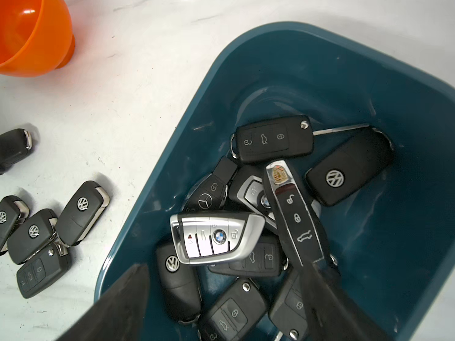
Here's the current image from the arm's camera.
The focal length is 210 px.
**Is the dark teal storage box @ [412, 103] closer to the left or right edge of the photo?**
right

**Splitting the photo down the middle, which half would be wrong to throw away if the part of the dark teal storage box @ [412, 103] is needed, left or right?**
right

